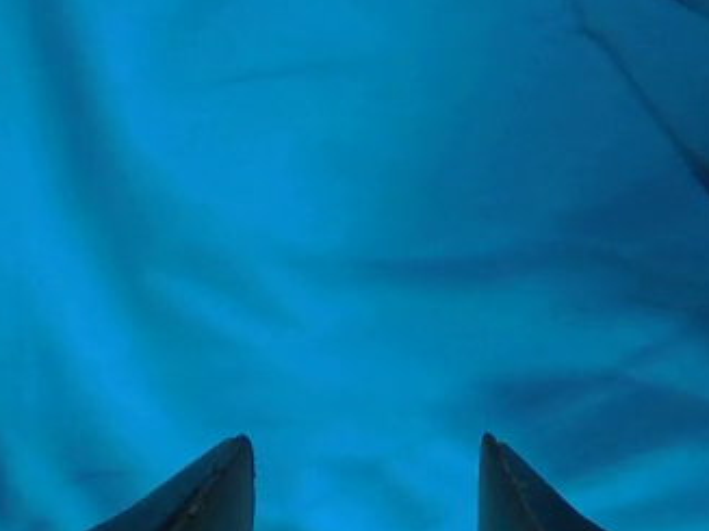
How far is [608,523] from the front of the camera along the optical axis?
21.7 centimetres

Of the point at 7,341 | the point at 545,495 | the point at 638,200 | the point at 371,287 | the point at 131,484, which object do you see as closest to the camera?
the point at 545,495

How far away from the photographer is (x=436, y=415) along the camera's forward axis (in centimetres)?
20.9

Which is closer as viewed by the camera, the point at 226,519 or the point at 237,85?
the point at 226,519

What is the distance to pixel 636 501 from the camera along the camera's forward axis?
212 mm

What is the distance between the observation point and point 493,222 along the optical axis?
0.18 meters

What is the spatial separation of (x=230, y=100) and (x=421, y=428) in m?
0.09

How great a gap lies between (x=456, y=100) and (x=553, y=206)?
3.0cm

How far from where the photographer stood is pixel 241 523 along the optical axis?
137mm

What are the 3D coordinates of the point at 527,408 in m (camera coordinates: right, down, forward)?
(0.042, 0.035, 0.203)

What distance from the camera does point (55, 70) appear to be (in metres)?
0.18

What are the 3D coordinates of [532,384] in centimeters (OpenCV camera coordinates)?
(4.2, 2.9, 20.0)

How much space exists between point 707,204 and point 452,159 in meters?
0.05

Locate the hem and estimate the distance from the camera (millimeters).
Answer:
[365,458], 220 millimeters

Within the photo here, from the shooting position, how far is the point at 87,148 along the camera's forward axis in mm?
186

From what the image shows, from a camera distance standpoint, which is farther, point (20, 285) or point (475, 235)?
point (20, 285)

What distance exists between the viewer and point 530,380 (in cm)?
20.0

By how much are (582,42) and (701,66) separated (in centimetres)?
2.3
